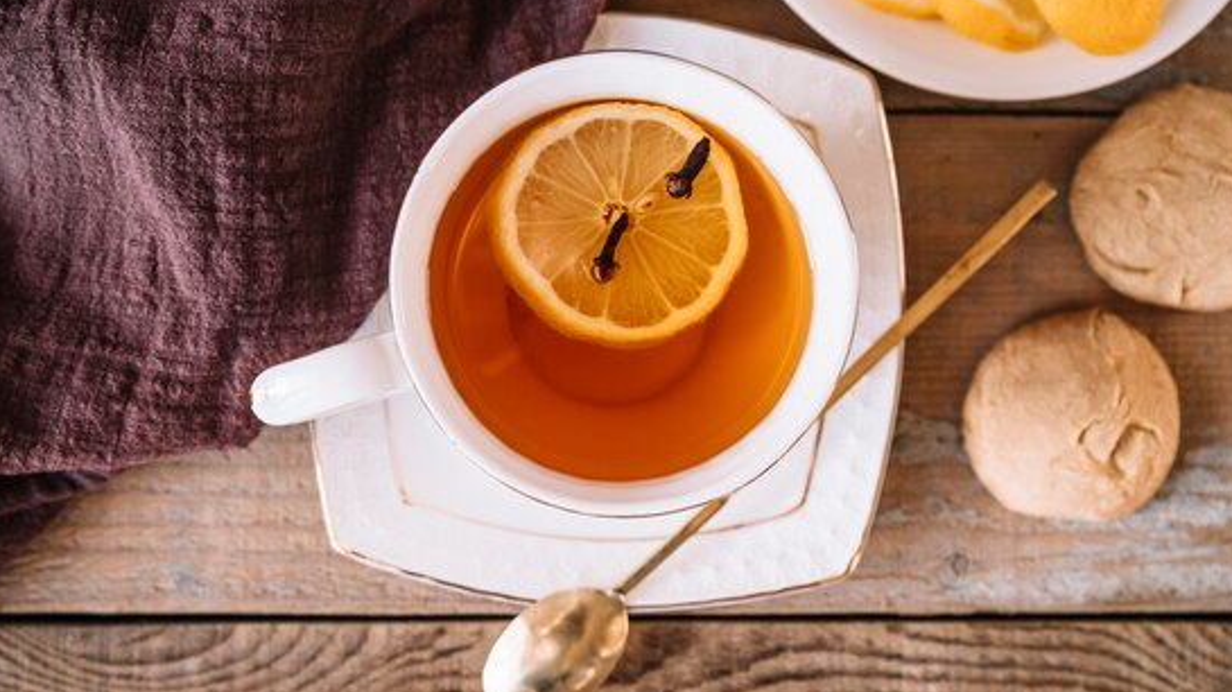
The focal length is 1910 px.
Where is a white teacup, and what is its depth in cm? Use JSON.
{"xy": [414, 247], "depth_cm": 37.9}
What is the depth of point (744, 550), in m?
0.416
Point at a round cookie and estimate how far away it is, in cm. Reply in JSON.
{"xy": [1190, 200], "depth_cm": 42.3}
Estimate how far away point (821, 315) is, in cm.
38.5
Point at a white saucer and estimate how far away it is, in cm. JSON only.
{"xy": [588, 548], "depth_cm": 41.6}
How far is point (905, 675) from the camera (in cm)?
44.8
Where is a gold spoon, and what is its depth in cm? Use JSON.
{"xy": [597, 616], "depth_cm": 41.1}
